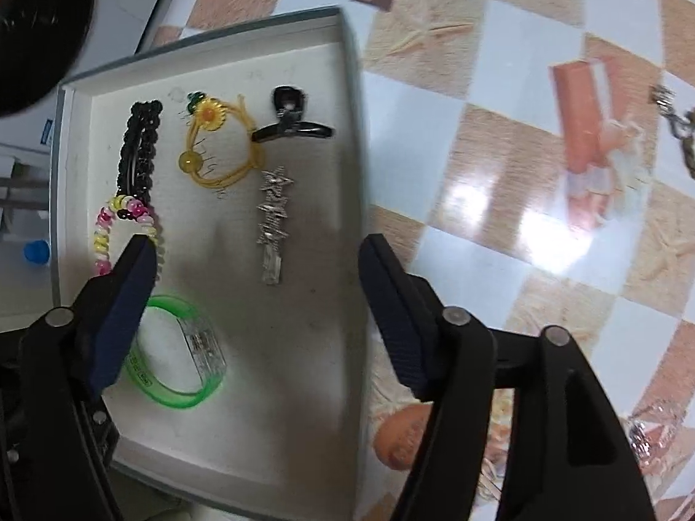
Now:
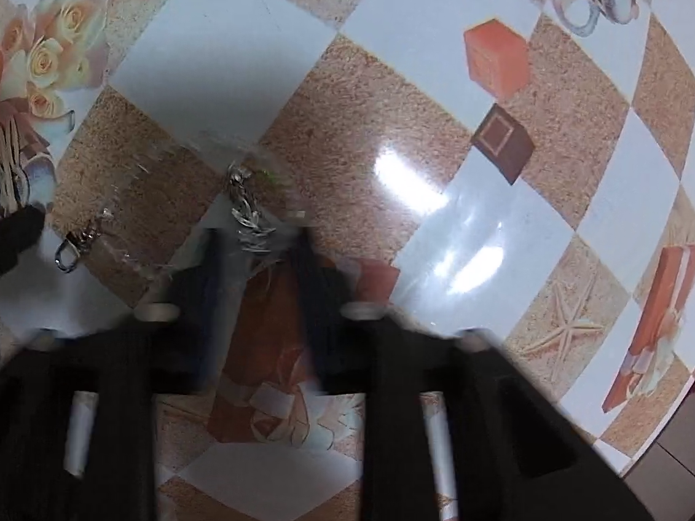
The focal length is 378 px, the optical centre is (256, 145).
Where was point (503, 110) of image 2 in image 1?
out of view
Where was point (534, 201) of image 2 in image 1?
out of view
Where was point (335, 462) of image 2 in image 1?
out of view
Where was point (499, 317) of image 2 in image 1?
out of view
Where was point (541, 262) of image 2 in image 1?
out of view
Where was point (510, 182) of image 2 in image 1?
out of view
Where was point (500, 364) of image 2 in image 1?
on the gripper
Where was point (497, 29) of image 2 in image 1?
out of view
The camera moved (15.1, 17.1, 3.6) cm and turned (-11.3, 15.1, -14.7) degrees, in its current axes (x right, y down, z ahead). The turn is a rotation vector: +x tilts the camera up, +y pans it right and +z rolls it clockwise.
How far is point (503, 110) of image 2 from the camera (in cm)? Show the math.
Same point in image 1: out of view, so can't triangulate
Depth by eye ~ 11.9 cm
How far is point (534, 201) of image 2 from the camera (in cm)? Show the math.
Same point in image 1: out of view, so can't triangulate
Depth by eye ~ 11.5 cm
